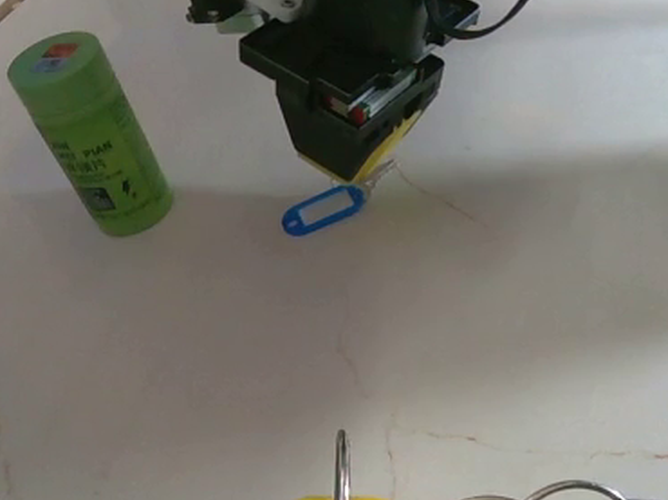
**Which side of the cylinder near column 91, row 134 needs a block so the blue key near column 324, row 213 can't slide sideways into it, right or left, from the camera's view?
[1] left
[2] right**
2

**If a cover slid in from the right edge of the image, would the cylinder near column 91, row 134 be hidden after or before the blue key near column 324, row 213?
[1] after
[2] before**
1

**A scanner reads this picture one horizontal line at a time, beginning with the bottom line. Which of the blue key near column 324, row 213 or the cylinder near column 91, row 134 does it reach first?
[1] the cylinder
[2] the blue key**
2

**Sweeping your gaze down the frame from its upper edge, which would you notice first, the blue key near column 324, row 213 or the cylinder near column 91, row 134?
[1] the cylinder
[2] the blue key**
1

